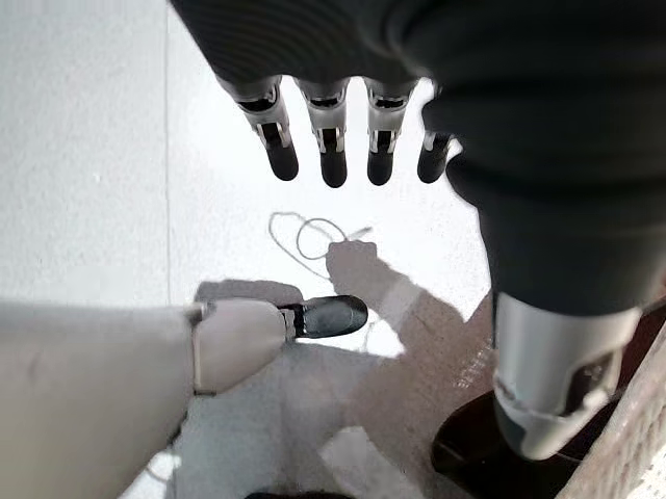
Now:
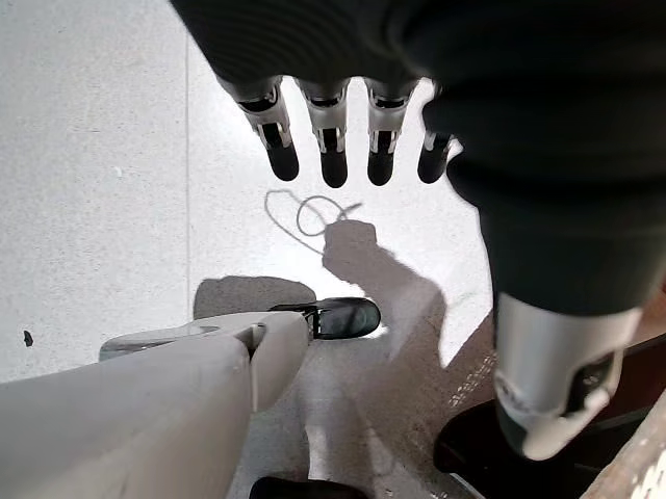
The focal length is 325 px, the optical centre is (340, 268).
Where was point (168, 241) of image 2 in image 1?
[148, 245]
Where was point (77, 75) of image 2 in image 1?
[57, 85]
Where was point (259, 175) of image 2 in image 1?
[242, 176]
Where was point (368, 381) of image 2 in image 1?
[359, 381]
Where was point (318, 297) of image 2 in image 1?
[306, 297]
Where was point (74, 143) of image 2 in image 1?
[53, 151]
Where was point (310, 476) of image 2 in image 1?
[301, 487]
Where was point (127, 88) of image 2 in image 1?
[107, 96]
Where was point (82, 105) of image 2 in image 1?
[62, 113]
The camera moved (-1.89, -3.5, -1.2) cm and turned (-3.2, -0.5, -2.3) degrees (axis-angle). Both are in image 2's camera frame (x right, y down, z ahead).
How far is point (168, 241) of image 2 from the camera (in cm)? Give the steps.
In image 1: (148, 245)
Lens distortion: small
With the camera's turn undone = (148, 245) rotated by (3.2, 0.5, 2.3) degrees = (152, 219)
Disparity in y = 219 - 241 = -22 px
Pixels from centre = 219 - 268 = -49 px
Depth = (focal length * move down - pixels from centre * move ahead) / disparity = (325 * (-3.5) - (-49) * (-1.2)) / (-22) = (-1137.5 - 58.8) / (-22) = -1196.3 / (-22) = 54.4 cm
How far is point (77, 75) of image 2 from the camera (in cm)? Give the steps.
In image 1: (57, 85)
Lens distortion: small
With the camera's turn undone = (57, 85) rotated by (3.2, 0.5, 2.3) degrees = (60, 50)
Disparity in y = 50 - 75 = -25 px
Pixels from centre = 50 - 268 = -218 px
Depth = (focal length * move down - pixels from centre * move ahead) / disparity = (325 * (-3.5) - (-218) * (-1.2)) / (-25) = (-1137.5 - 261.6) / (-25) = -1399.1 / (-25) = 56.0 cm
